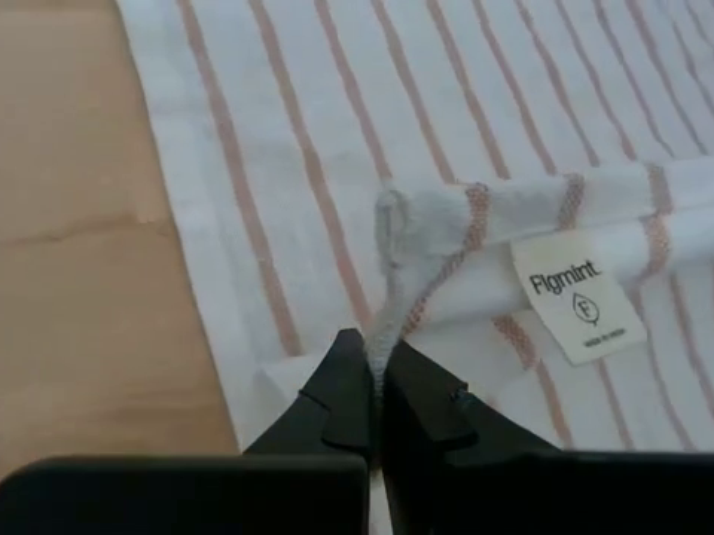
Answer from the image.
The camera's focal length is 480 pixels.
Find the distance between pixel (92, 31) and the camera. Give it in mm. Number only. 179
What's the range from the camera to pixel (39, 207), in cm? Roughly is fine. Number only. 16
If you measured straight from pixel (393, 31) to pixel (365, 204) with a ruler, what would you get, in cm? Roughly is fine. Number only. 10
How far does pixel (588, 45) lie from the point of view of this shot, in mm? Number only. 306
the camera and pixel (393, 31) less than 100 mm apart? No
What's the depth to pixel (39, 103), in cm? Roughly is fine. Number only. 16
